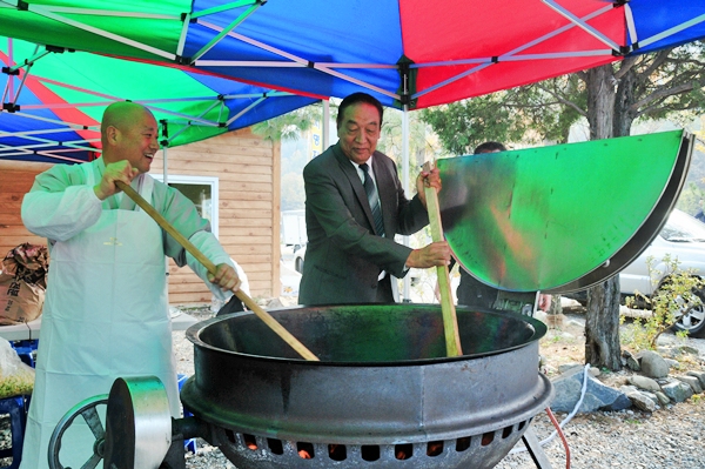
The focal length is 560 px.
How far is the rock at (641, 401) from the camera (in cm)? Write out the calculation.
Edge pixels: (626, 393), (655, 409)
True span: about 27.4 cm
Span in pixels = sqrt((655 - 626)^2 + (409 - 393)^2) = 33 px
Depth = focal length * true span / span in pixels = 560 * 27.4 / 33 = 465.0 cm
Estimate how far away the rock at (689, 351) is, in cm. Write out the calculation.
Edge pixels: (679, 347), (699, 352)
True span: about 22.2 cm
Span in pixels = sqrt((699 - 679)^2 + (352 - 347)^2) = 21 px
Depth = focal length * true span / span in pixels = 560 * 22.2 / 21 = 592.0 cm
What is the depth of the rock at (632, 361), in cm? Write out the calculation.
Edge pixels: (621, 353), (640, 370)
True span: about 24.1 cm
Span in pixels = sqrt((640 - 621)^2 + (370 - 353)^2) = 25 px
Depth = focal length * true span / span in pixels = 560 * 24.1 / 25 = 539.8 cm
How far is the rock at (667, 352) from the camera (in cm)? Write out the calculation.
Edge pixels: (657, 352), (680, 352)
True span: about 25.3 cm
Span in pixels = 680 - 657 = 23 px
Depth = focal length * true span / span in pixels = 560 * 25.3 / 23 = 616.0 cm
